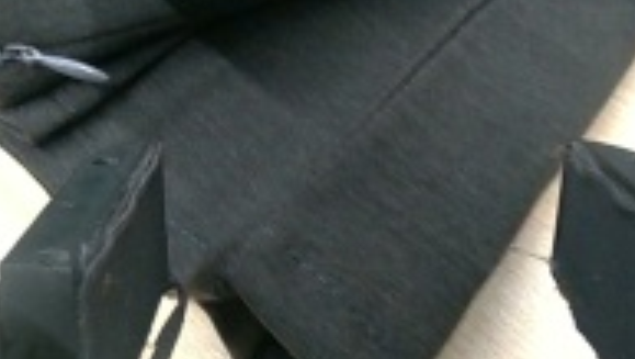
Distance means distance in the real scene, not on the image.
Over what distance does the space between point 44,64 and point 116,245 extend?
8.1 centimetres

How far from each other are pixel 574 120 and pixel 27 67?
4.26 inches

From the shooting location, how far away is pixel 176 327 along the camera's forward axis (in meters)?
0.144

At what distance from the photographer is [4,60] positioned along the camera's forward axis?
0.467ft

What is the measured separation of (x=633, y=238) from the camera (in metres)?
0.082

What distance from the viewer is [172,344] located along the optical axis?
0.142 m

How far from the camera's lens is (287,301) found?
0.119 metres

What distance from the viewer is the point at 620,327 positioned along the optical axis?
0.086m

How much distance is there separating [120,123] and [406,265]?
66mm

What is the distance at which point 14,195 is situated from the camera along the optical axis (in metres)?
0.162

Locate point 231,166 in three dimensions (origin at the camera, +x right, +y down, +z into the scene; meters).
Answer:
(-0.016, -0.003, 0.133)

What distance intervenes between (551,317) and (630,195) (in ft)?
0.203

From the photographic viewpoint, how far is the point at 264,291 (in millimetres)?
119

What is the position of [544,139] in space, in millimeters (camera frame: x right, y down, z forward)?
(40, -7, 128)

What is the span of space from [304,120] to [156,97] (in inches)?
1.29

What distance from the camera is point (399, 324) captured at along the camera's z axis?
12.1cm

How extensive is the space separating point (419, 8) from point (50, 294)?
12.2 centimetres

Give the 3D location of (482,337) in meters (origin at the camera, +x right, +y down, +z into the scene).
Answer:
(0.031, 0.030, 0.140)
